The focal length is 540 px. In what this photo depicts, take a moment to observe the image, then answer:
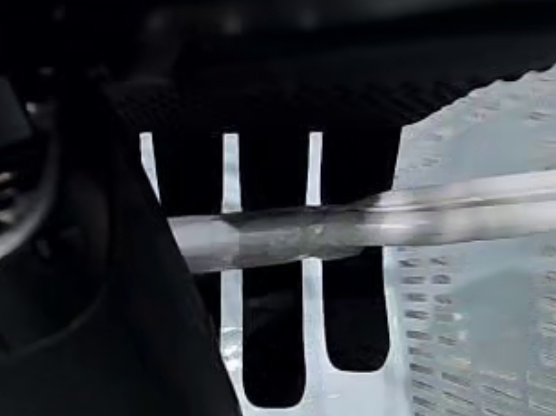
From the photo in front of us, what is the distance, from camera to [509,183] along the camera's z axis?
0.405 ft

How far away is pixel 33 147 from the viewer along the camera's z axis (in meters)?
0.05

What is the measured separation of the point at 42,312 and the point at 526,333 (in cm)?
31.5

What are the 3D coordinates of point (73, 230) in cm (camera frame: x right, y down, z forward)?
(-1.9, 0.2, 5.0)

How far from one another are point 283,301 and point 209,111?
5.9 centimetres

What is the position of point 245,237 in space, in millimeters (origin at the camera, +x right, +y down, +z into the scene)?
(-6, 5, 98)

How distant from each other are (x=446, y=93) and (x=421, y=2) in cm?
2.4

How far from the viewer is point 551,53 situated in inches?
2.74

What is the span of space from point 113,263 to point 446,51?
4.2 centimetres

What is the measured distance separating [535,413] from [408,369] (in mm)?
120

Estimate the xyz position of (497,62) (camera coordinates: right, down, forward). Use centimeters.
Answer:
(2.5, -1.6, 6.8)

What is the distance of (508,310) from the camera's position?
322mm

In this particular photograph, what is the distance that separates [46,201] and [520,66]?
0.06 m

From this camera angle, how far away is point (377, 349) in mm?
138

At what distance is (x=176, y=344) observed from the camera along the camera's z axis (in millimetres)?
61

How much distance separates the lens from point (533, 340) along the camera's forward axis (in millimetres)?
308

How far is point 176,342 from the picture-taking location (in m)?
0.06

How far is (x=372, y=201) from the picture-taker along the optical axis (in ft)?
0.35
